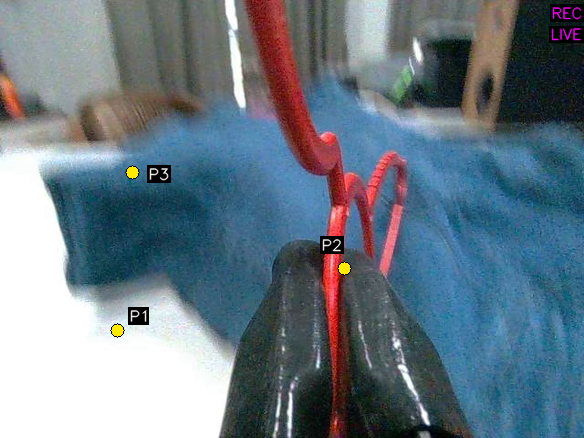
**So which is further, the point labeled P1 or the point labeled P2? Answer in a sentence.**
The point labeled P1 is the farther one.

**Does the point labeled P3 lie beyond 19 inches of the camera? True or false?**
false

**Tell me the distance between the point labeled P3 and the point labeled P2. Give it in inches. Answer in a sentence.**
They're about 8.4 inches apart.

